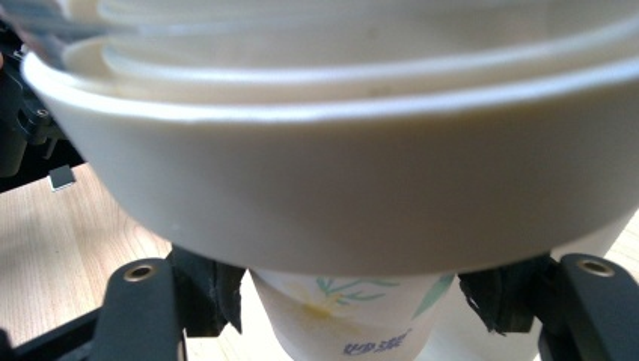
i need the depth for point 229,333
Reply in plain English.
21 centimetres or so.
distance camera point 541,274
Reply in plain English.
Close to 7 centimetres.
Tell me the distance from the viewpoint to point 116,343. Reply in plain English.
Its depth is about 5 centimetres.
Please report the distance between the lens and point 157,286. Reply in plain English.
The camera is 6 centimetres from point 157,286.
Could you estimate how much farther point 24,238 is from the camera than point 547,309? Reply in plain English.
Roughly 22 centimetres.
